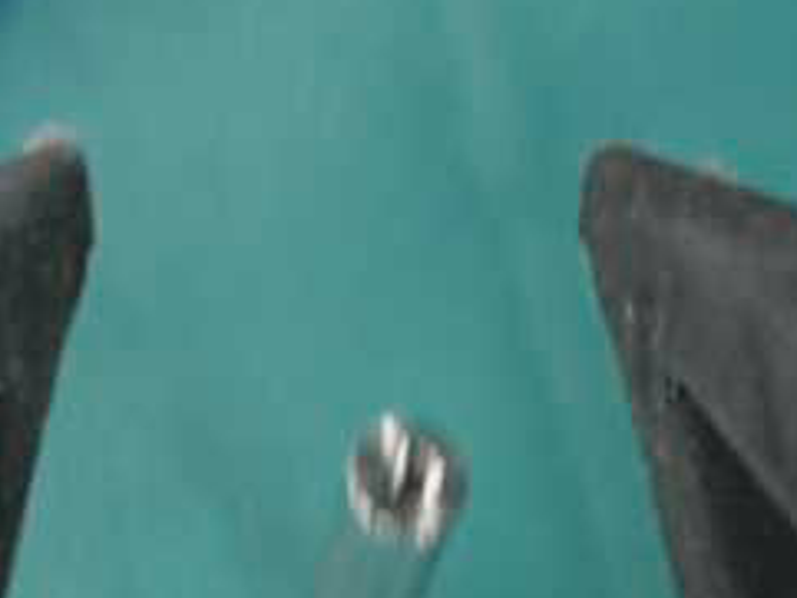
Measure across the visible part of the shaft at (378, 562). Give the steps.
Actual span ≈ 1.0 cm
Opposite edges: (333, 550), (428, 576)
Span in pixels = √((428 - 333)² + (576 - 550)²) = 98 px
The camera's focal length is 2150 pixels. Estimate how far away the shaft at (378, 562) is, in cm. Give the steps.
Depth = focal length · actual span / span in pixels = 2150 · 1.0 / 98 = 21.9 cm
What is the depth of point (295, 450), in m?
0.262
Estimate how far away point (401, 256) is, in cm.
28.1
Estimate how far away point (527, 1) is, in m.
0.310
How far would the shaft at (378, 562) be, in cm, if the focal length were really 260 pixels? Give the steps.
Depth = focal length · actual span / span in pixels = 260 · 1.0 / 98 = 2.7 cm
